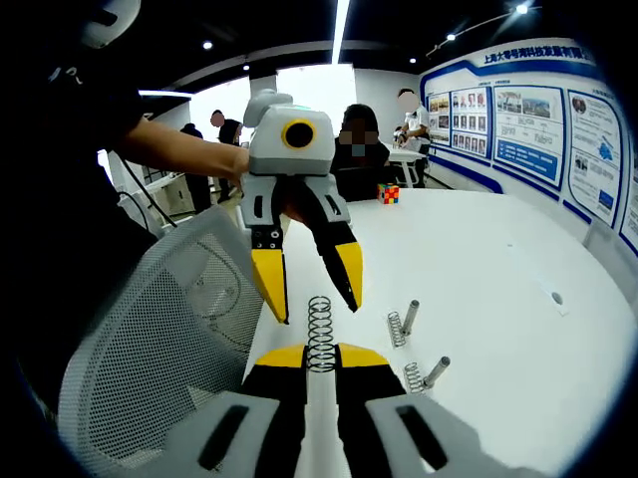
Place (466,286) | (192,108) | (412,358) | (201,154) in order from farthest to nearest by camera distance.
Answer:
(192,108) → (466,286) → (201,154) → (412,358)

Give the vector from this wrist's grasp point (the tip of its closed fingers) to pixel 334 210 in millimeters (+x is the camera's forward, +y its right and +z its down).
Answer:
(47, 6, -91)

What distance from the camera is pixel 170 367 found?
0.557 ft

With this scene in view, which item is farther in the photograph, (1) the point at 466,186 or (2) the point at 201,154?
(1) the point at 466,186

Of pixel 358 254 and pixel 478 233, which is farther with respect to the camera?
pixel 478 233

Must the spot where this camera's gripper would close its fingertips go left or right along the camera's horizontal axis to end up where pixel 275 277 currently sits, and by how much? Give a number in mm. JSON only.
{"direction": "left", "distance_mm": 34}

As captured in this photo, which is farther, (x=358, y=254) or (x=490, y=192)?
(x=490, y=192)

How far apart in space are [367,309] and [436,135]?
171.43 inches

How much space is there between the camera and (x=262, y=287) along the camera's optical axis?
0.130 m

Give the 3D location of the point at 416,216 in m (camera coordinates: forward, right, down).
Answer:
(0.563, 0.271, -0.086)

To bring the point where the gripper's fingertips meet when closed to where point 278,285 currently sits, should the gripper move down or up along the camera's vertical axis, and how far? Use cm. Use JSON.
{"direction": "up", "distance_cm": 3.7}

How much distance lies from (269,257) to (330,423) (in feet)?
0.595

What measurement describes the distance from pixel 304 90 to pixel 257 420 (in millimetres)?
4961

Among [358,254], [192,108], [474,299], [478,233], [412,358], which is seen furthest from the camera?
[192,108]

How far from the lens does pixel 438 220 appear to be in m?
0.537

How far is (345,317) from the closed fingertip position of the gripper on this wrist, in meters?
0.170

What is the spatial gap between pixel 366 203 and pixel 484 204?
0.505m

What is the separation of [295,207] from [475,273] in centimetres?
36.2

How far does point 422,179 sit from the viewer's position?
2280 millimetres

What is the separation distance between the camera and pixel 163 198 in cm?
294.0

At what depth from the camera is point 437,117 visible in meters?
3.078

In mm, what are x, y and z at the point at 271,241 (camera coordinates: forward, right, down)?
(142, -35, -3)

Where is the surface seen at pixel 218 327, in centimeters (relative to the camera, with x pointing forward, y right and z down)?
(26.8, -15.3, 11.9)

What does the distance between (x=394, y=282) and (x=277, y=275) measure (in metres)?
0.262

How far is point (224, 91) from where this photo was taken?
355.2cm

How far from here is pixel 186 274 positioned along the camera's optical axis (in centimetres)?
25.0

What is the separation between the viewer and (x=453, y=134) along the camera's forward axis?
273.2 centimetres
